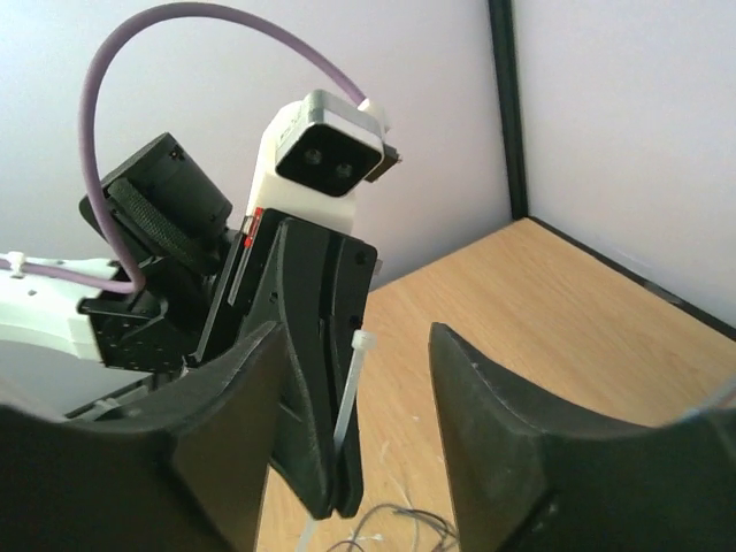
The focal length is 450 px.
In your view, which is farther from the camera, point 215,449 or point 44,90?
point 44,90

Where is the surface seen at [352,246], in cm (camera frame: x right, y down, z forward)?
(-0.9, -1.6, 22.7)

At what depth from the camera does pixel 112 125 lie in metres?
0.600

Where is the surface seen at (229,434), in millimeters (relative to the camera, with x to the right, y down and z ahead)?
(-29, 32, 93)

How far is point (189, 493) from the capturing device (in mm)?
74

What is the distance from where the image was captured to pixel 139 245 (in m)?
0.274

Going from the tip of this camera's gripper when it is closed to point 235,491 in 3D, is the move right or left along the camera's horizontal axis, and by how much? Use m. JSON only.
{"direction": "left", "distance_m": 0.024}

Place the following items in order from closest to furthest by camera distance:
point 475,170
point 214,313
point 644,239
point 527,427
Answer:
point 527,427, point 214,313, point 644,239, point 475,170

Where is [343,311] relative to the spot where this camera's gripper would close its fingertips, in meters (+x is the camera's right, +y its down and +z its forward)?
(-0.007, -0.003, 0.065)

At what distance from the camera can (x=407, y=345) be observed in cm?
70.5

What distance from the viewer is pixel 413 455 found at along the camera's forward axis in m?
0.556

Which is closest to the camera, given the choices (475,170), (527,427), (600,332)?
(527,427)

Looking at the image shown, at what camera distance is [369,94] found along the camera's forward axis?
2.316 ft

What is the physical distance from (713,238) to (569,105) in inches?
10.84

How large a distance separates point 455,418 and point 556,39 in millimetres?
699

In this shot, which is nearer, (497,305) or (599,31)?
(599,31)

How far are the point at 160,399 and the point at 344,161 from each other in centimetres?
16.4

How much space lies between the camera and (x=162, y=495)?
0.214ft

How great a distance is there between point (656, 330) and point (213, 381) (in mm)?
649

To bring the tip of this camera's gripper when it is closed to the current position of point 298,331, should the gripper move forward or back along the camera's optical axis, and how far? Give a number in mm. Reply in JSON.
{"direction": "forward", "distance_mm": 45}

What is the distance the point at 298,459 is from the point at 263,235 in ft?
0.334

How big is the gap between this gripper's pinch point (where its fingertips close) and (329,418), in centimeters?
5.0

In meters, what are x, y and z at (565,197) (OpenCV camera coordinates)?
(0.340, -0.143, 0.787)

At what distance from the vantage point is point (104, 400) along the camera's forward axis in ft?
2.635

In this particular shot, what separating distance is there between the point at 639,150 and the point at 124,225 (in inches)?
24.57

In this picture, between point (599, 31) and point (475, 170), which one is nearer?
point (599, 31)

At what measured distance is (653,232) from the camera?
0.641m
